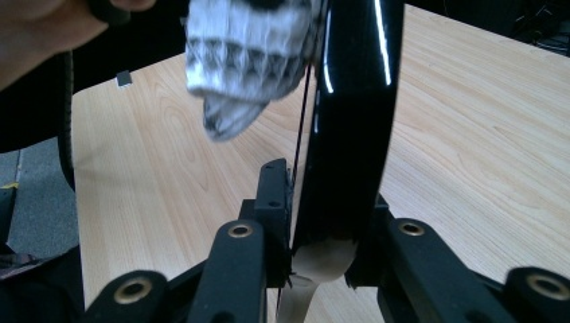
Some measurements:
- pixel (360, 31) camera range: 5.5 cm
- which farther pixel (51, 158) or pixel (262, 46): pixel (51, 158)
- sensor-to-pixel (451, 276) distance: 5.6 cm
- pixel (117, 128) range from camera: 38.8 cm
